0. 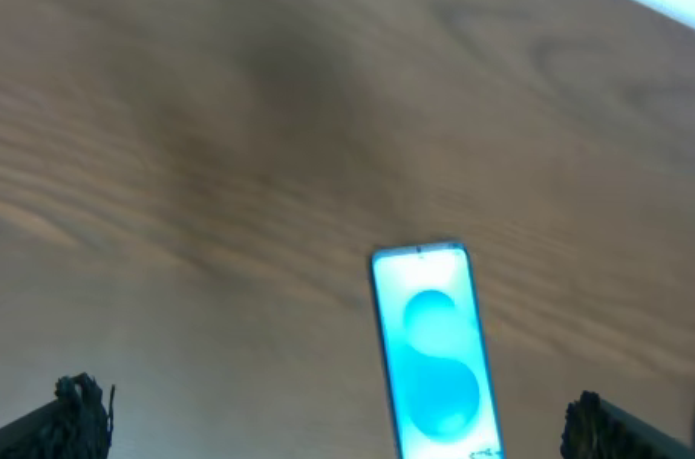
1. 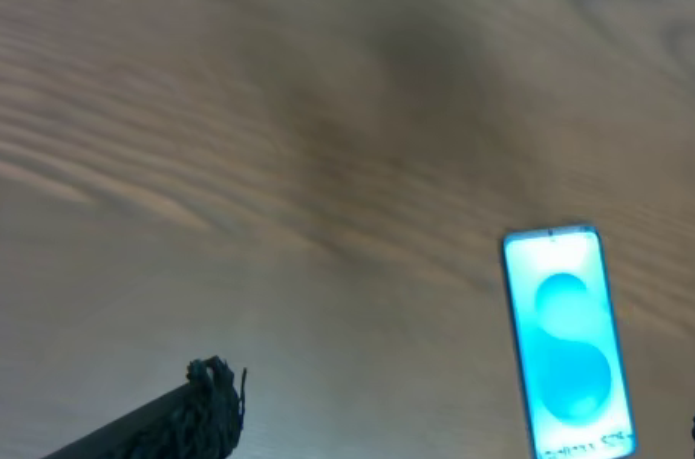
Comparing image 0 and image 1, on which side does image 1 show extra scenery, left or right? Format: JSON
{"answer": "left"}

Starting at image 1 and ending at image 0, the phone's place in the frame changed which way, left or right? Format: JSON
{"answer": "left"}

